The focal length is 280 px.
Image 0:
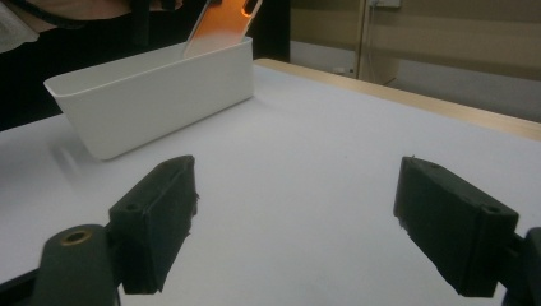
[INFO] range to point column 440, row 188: 7.8 centimetres.
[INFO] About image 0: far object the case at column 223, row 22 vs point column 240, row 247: The case at column 223, row 22.
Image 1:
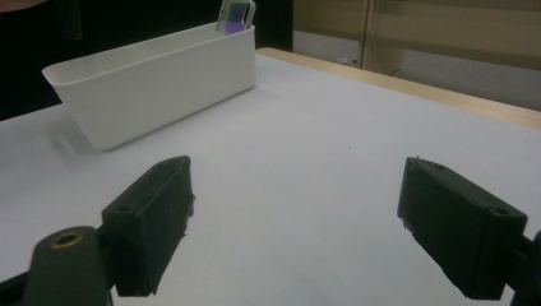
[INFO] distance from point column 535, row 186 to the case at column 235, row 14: 43.2 centimetres.
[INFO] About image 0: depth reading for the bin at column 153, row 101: 35.3 centimetres.
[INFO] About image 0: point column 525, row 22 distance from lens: 117.2 centimetres.
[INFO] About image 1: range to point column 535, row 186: 24.9 centimetres.
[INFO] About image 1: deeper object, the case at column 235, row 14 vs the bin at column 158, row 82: The case.
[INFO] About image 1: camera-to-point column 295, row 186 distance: 27.6 centimetres.
